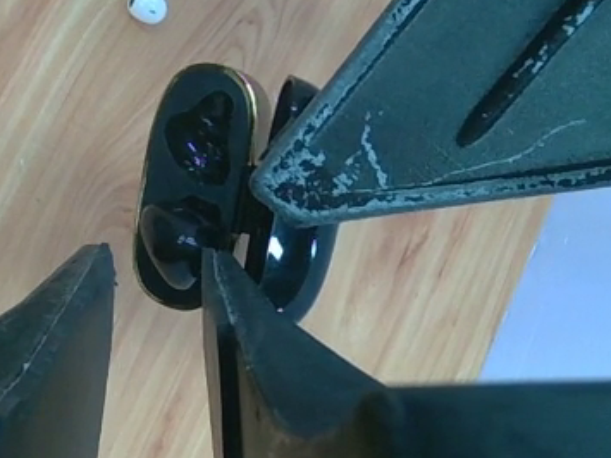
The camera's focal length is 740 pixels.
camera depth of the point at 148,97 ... 35 centimetres
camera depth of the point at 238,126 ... 14 centimetres
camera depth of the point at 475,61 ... 13 centimetres
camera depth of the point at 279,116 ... 15 centimetres
